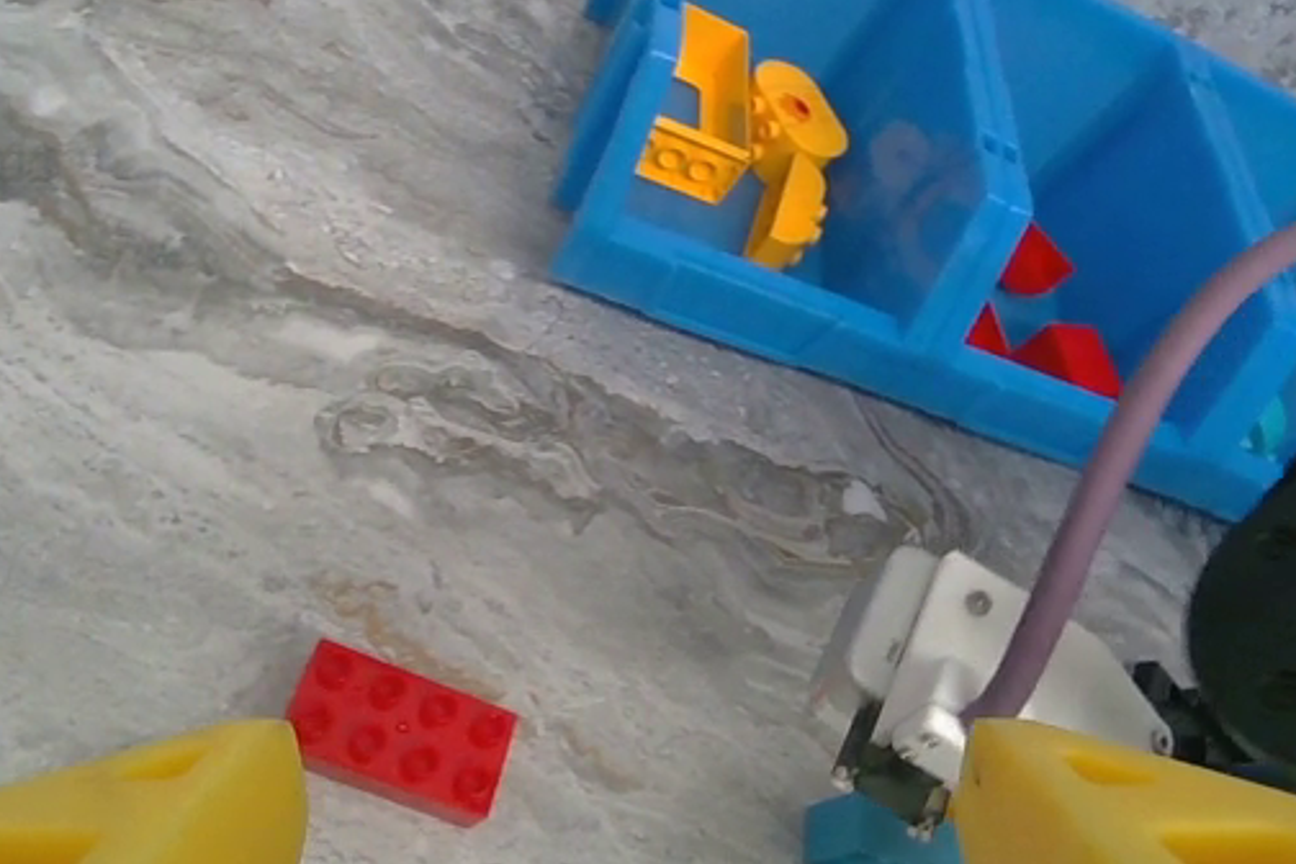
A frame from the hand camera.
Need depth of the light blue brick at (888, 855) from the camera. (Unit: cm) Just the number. 31.5
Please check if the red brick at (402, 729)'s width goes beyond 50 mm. no
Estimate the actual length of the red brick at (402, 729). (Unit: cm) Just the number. 6.4
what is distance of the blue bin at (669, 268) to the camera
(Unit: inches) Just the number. 14.9
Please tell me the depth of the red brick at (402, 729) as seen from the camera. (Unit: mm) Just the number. 287
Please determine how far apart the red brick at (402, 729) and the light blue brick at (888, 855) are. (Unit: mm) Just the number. 157
